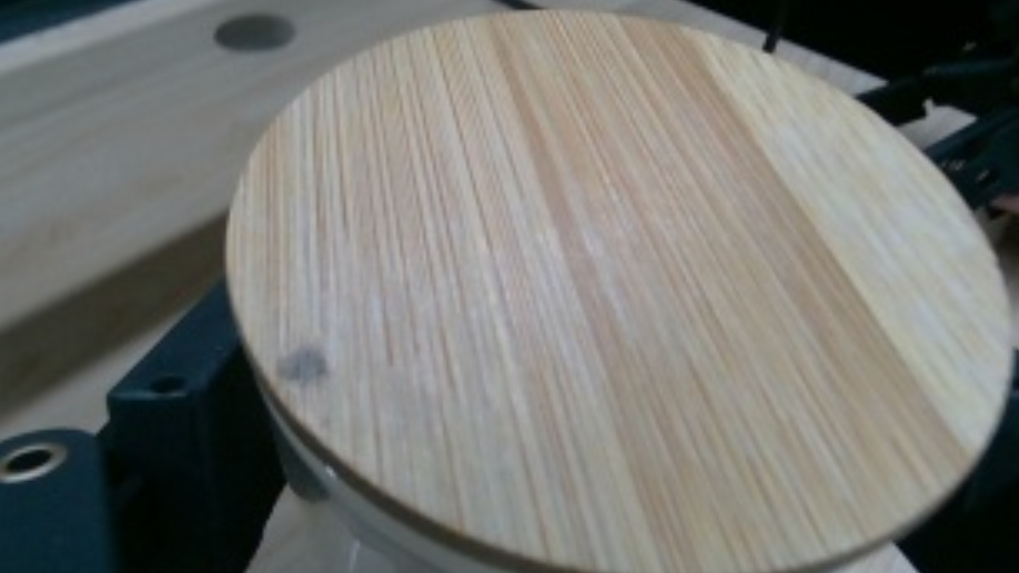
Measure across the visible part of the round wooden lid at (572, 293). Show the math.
Physical size ≈ 7.3 cm
Opposite edges: (232, 226), (1006, 380)
Apparent size = sqrt((1006 - 232)^2 + (380 - 226)^2) = 789 px
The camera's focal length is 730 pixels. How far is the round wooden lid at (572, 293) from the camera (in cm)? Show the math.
Depth = focal length * physical size / apparent size = 730 * 7.3 / 789 = 6.8 cm
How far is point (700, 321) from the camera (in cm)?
6.7
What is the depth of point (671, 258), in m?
0.072
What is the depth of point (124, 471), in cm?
7.3
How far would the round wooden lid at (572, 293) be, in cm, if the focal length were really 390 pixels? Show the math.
Depth = focal length * physical size / apparent size = 390 * 7.3 / 789 = 3.6 cm
